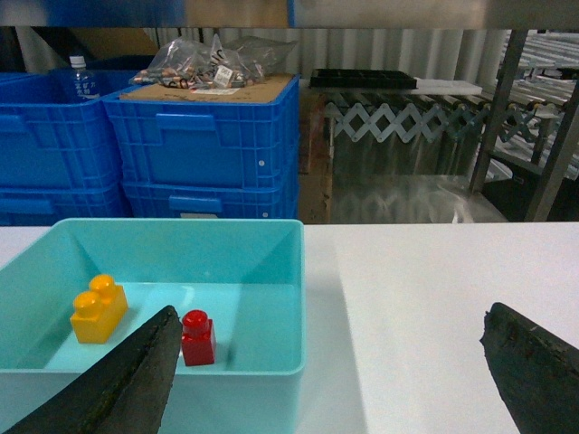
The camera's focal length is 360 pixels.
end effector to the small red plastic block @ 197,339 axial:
18.2 cm
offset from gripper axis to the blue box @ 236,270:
9.4 cm left, 23.4 cm down
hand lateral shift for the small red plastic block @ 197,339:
11.0 cm left
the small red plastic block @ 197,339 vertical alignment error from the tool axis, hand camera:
21.4 cm down
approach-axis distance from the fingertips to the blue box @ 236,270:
32.2 cm
